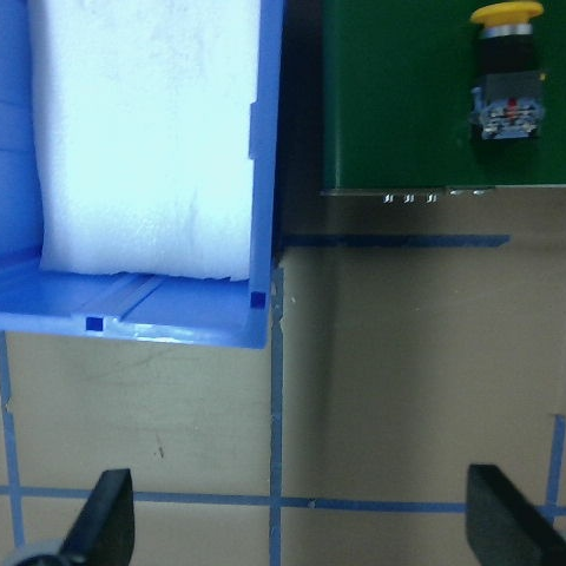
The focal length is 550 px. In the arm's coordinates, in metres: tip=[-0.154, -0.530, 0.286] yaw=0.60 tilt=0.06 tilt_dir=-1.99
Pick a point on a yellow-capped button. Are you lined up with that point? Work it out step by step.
Yellow-capped button: pixel (487, 18)
Going straight down, the gripper lands at: (288, 301)
Error right in the image ≈ 0.122 m
Error up in the image ≈ 0.189 m
Image right, in the arm's axes = (cos(yaw), sin(yaw)) = (cos(0.60), sin(0.60)) = (0.825, 0.565)
Image up, in the arm's axes = (-sin(yaw), cos(yaw)) = (-0.565, 0.825)
Move = error right × image right + error up × image up = 0.122 × (0.825, 0.565) + 0.189 × (-0.565, 0.825) = (-0.006, 0.225) m
Target = tip + move = (-0.154, -0.530) + (-0.006, 0.225) = (-0.160, -0.305) m
Length of the move = √((-0.006)² + 0.225²) = 0.225 m
Lined up (within 0.02 m)? 0.225 ≥ 0.02, so no
